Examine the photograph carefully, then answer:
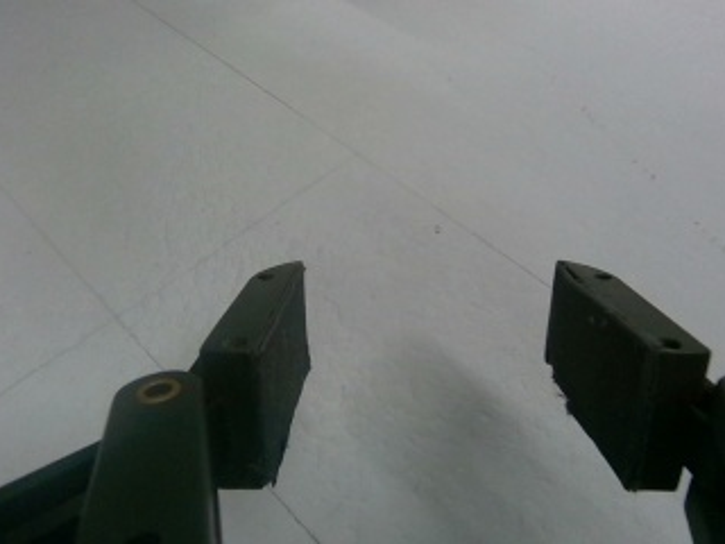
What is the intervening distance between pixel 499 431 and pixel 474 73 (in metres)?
0.151

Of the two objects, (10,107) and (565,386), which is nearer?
(565,386)

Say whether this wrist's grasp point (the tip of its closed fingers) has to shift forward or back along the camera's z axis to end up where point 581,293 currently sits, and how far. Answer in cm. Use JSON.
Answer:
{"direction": "back", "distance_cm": 2.9}

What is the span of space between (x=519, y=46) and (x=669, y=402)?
7.81 inches

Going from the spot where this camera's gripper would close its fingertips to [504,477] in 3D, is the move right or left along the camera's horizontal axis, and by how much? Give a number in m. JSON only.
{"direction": "right", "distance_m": 0.020}

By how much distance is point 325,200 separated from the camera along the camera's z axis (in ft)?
0.530

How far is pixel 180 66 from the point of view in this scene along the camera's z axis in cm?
19.8

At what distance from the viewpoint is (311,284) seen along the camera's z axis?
143 mm

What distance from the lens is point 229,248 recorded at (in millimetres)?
149

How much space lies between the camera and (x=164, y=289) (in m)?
0.140

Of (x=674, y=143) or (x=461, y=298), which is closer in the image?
(x=461, y=298)

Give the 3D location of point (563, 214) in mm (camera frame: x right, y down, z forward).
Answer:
(68, -20, 164)

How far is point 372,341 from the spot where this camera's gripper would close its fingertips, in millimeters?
28

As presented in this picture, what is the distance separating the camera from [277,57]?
20.5 centimetres

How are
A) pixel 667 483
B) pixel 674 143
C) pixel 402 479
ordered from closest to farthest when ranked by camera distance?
pixel 667 483 → pixel 402 479 → pixel 674 143

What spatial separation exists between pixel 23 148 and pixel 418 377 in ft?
0.492

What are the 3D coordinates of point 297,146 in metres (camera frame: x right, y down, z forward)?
(-0.023, -0.045, 0.176)

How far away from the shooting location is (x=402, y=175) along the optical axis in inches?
6.70

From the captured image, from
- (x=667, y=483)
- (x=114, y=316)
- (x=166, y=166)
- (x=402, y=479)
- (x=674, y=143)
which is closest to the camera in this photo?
(x=667, y=483)

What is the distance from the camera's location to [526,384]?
12.9cm

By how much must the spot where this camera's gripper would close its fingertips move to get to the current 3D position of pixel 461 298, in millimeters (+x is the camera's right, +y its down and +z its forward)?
(15, 1, 31)

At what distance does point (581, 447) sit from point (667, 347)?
0.064 m

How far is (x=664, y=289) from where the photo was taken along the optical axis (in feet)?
0.487

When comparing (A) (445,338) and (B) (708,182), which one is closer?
(A) (445,338)

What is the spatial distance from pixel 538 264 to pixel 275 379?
0.338 ft

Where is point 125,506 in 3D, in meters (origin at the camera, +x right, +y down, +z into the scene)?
(-0.023, 0.023, 0.049)

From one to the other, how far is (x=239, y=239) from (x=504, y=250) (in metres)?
0.082
